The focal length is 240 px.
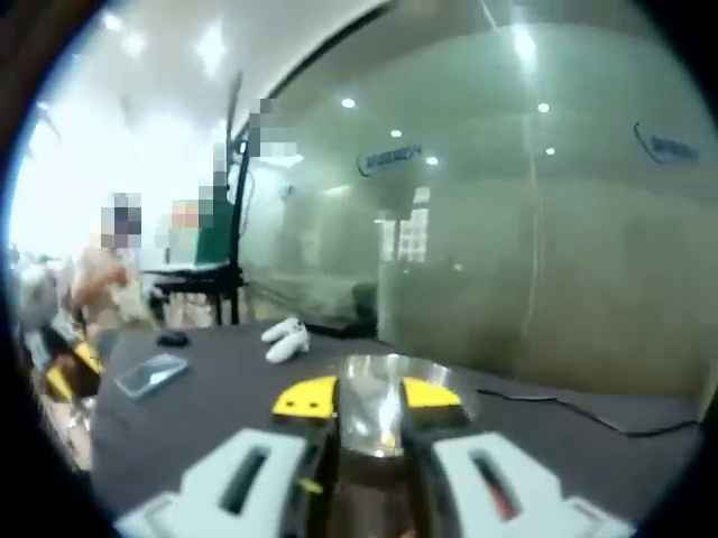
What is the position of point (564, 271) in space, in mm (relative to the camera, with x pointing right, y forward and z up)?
(379, 343, -1)

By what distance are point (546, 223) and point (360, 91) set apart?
796mm

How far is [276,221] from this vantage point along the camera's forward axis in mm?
1206

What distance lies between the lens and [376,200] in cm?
68.8

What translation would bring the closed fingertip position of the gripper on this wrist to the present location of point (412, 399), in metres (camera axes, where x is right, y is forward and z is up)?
(0.006, -0.043, 0.003)

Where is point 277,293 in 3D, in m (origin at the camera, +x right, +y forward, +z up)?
(-0.493, 1.198, -0.118)

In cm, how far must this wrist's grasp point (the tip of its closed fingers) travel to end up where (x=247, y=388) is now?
34.0

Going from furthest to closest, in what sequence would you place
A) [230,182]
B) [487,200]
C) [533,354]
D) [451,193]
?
[230,182]
[451,193]
[487,200]
[533,354]

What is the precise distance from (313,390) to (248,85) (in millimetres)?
2933

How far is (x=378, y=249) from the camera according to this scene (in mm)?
694

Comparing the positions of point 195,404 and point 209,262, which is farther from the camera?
point 209,262

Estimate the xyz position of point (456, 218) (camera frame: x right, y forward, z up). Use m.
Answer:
(0.201, 0.517, 0.124)

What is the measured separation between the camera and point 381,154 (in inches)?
26.00

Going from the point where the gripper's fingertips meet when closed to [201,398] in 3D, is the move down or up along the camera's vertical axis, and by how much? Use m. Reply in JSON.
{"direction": "down", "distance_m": 0.150}

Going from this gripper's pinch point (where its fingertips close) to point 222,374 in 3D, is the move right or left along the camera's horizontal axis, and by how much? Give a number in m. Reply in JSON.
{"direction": "left", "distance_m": 0.292}

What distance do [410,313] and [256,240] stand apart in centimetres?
126.0

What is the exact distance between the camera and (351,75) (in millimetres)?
754

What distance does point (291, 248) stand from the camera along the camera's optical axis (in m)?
1.084

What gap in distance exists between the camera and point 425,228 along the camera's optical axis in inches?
22.69

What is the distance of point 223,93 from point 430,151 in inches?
112.19

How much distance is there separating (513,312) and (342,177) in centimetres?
68.6

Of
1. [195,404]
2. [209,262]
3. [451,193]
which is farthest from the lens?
[209,262]

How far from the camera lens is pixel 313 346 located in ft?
1.859

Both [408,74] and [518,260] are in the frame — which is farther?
[408,74]

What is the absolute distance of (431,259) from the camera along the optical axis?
0.572 m

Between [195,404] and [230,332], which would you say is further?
[230,332]

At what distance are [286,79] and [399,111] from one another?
1.424m
